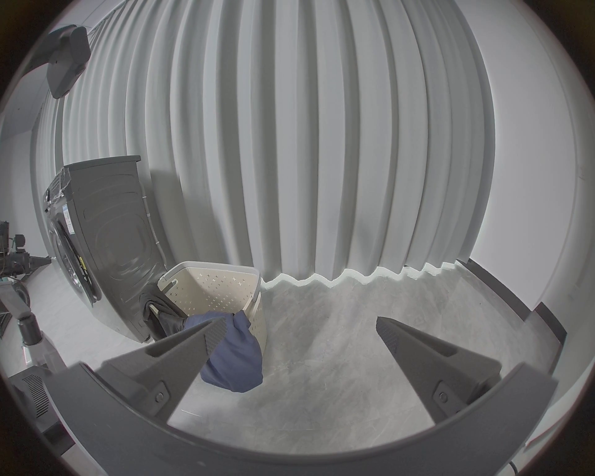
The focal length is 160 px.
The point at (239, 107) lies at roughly 62.3 cm from the camera.
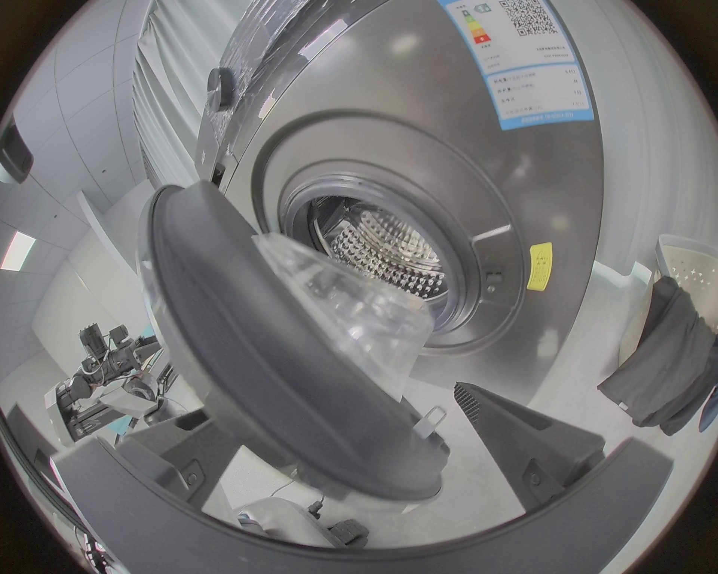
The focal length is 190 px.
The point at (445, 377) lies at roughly 44.5 cm from the camera.
